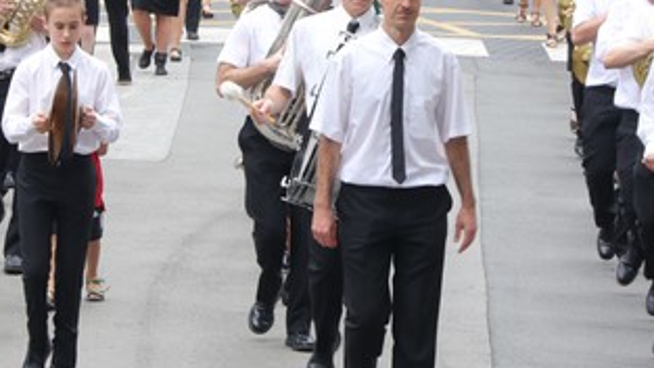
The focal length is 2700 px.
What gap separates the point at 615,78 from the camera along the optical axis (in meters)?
13.9

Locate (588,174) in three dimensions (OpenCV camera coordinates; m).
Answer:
(1.39, -0.05, 14.40)

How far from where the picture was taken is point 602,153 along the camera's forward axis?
14.1 m

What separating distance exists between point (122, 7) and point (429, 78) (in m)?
9.80

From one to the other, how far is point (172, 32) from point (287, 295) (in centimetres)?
889

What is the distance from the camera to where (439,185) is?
9.84 meters

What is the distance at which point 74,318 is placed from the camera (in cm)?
1091

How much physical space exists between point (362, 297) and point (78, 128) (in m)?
1.72

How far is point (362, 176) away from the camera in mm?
9761

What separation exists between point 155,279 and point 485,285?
1.67 meters

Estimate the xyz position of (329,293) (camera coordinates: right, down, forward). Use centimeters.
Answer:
(1, 45, 1108)

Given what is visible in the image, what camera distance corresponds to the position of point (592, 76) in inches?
556

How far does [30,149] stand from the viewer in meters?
11.0

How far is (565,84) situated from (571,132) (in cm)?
228

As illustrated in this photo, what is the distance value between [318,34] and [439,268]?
151 centimetres

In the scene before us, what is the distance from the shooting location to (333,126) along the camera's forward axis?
32.0 ft

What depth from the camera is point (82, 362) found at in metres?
11.6

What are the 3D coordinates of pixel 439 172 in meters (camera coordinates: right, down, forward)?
(0.41, -0.04, 9.83)
